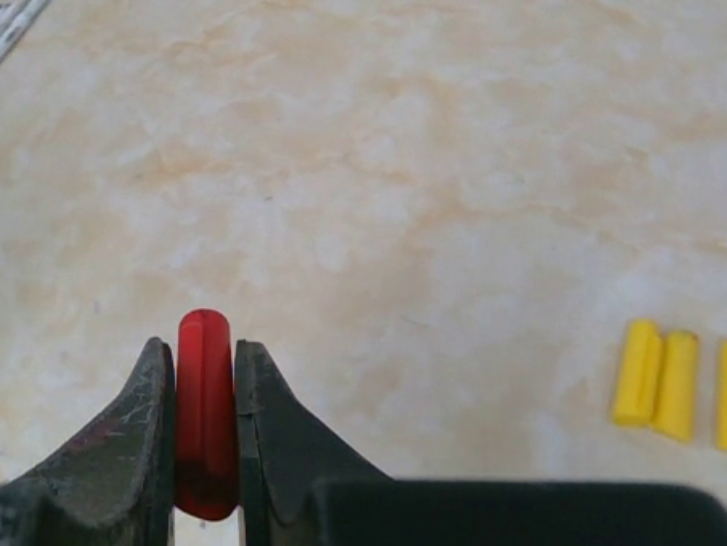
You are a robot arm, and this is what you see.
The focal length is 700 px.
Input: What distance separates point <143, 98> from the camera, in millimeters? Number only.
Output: 419
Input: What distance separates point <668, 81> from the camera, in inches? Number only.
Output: 13.7
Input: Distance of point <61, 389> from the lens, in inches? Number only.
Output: 13.5
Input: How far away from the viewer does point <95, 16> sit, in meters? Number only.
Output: 0.465
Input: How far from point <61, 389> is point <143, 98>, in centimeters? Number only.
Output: 18.8
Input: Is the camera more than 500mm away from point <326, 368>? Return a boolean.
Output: False
